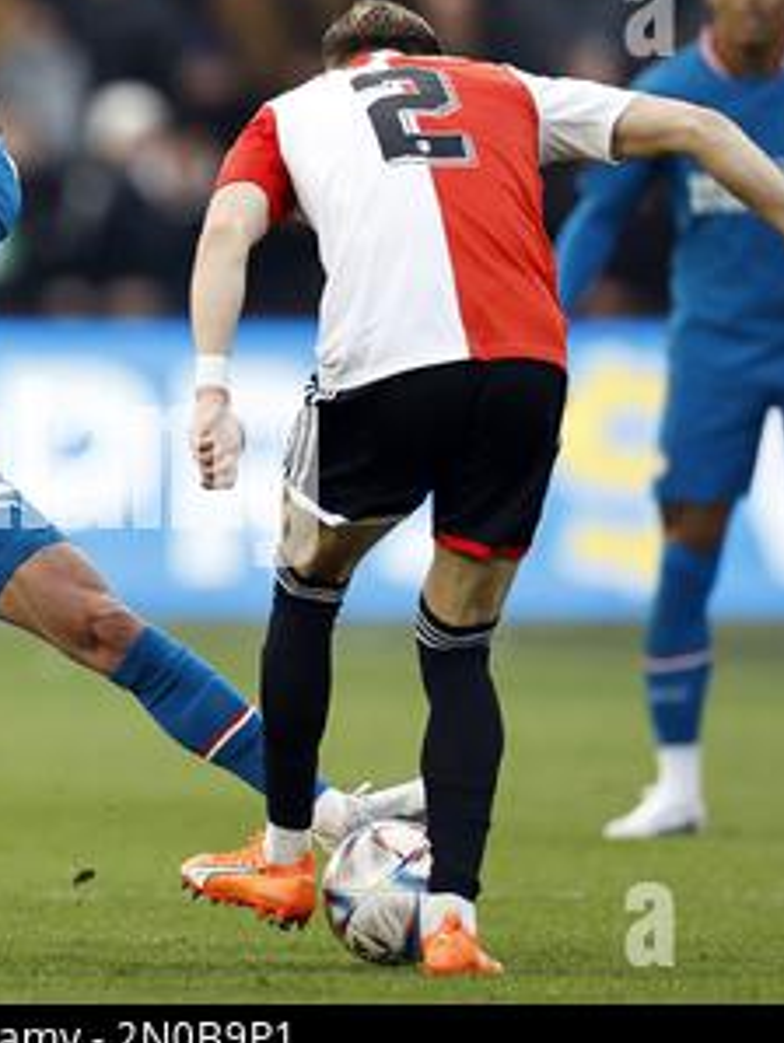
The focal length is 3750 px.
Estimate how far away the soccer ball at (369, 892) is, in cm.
899.2
